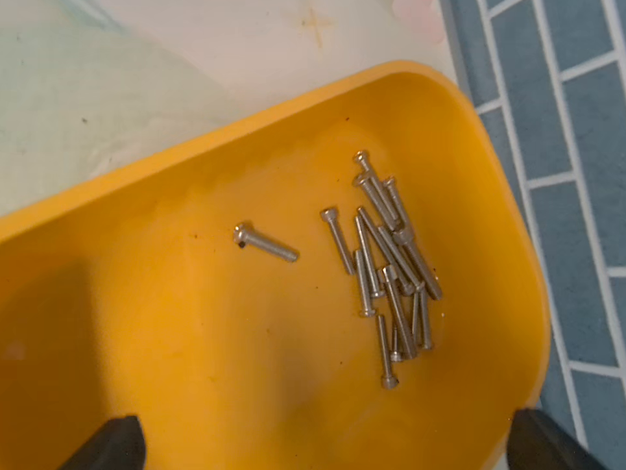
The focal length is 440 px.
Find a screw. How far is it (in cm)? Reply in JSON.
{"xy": [244, 234], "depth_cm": 21.6}
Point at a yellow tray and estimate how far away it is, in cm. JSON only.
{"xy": [97, 309], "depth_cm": 18.0}
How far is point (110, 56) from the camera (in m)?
0.202
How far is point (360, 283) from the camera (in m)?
0.251
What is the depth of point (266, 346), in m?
0.217
